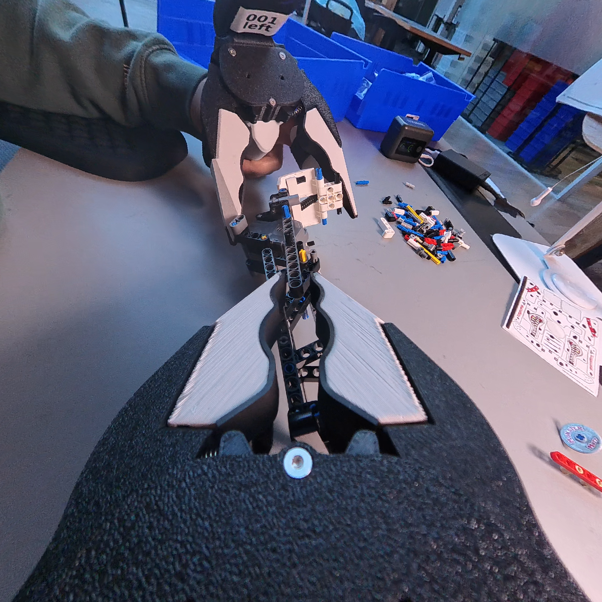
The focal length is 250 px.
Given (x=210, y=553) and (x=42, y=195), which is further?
(x=42, y=195)

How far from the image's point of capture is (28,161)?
240mm

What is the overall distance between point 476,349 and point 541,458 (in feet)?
0.31

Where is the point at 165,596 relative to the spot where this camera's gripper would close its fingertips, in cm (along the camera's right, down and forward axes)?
(-2.0, 5.7, -11.6)

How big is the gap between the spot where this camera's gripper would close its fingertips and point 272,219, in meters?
0.07

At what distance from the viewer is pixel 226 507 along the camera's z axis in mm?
45

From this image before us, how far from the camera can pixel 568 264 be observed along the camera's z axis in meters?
0.42

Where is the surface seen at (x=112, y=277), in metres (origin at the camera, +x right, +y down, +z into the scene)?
(-0.146, -0.018, 0.195)

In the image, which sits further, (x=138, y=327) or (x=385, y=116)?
(x=385, y=116)

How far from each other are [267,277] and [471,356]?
0.710ft

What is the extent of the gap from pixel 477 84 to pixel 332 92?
559.7cm

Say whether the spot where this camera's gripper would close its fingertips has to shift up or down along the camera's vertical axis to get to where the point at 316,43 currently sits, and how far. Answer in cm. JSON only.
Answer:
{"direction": "up", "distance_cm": 49.4}

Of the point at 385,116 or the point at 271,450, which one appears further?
the point at 385,116

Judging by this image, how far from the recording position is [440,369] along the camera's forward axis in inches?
3.05

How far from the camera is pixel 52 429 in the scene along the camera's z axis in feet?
0.45

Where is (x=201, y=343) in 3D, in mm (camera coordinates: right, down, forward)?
(-34, 15, 87)

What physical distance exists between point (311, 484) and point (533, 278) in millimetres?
460

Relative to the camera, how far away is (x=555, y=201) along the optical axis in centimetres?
298.9

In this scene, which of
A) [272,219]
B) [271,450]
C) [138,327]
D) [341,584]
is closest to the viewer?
[341,584]

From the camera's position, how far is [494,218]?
0.46 meters

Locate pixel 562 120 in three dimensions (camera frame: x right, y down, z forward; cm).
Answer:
(344.1, -236.6, 331.7)

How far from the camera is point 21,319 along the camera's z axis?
0.531 ft

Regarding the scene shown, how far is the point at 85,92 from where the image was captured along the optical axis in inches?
9.61

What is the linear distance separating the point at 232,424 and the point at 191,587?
29 millimetres

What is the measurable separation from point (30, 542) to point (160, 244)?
19.5cm

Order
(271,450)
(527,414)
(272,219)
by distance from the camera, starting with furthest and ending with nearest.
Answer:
(527,414) → (272,219) → (271,450)

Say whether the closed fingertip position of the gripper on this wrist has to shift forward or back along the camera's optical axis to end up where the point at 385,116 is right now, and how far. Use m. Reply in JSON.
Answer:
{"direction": "forward", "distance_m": 0.383}
